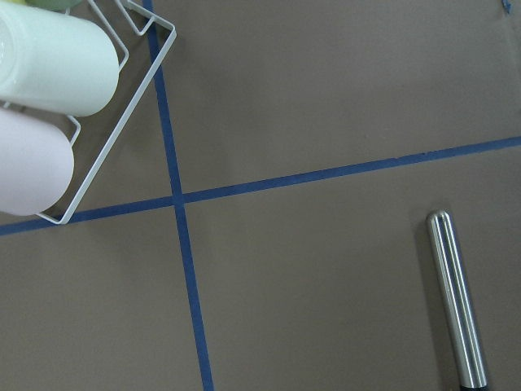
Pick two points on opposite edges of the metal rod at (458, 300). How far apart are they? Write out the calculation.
True size ≈ 2.7 cm
Endpoints: (443, 304), (470, 298)
Size in the image = √((470 − 443)² + (304 − 298)²) = 28 px
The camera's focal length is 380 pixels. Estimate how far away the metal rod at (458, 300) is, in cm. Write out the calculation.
Depth = focal length × true size ÷ size in the image = 380 × 2.7 ÷ 28 = 36.6 cm
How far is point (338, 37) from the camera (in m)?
0.413
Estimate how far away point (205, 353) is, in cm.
37.1
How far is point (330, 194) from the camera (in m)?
0.396
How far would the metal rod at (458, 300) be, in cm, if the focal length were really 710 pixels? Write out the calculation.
Depth = focal length × true size ÷ size in the image = 710 × 2.7 ÷ 28 = 68.5 cm
